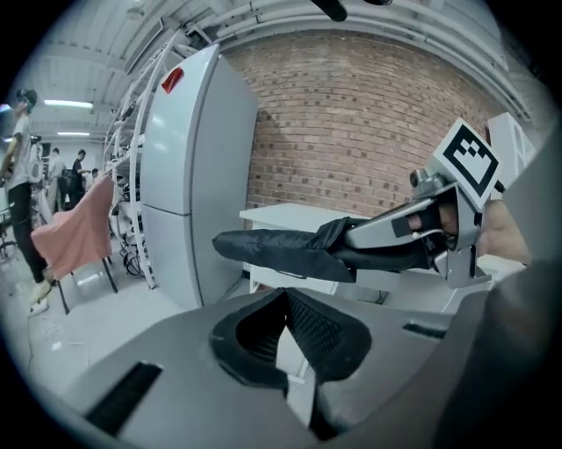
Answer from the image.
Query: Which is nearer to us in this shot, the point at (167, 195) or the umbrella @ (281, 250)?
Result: the umbrella @ (281, 250)
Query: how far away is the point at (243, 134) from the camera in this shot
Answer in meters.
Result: 0.762m
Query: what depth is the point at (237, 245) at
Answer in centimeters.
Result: 24.8cm
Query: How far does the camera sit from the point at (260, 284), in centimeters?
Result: 55.3cm
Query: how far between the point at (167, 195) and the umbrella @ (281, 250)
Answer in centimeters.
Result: 64.8cm
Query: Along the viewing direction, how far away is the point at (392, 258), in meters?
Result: 0.126m
